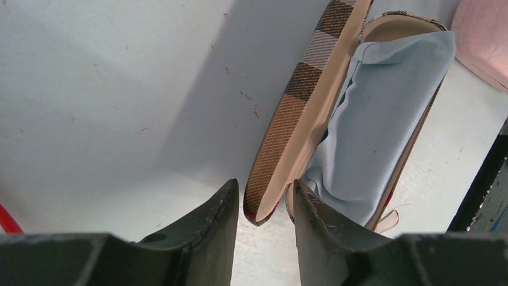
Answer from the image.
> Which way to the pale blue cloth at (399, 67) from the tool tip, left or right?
right
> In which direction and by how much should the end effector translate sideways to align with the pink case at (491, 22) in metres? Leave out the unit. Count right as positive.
+0.174
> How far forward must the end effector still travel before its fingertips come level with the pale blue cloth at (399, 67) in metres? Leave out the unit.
0.075
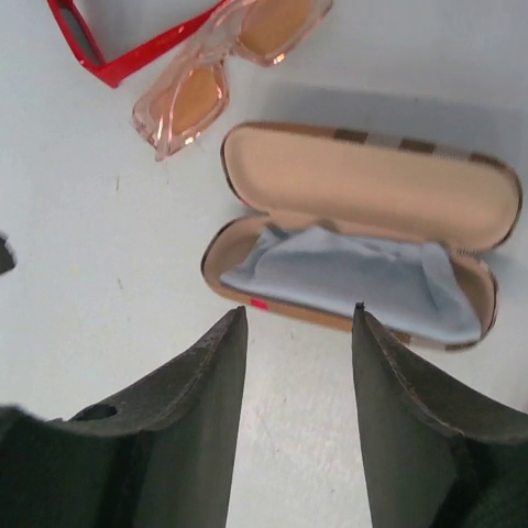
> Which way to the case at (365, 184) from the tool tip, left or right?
right
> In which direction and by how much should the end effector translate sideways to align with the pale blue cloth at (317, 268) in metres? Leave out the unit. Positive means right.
+0.010
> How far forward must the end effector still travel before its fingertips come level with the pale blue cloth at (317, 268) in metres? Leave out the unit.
0.083
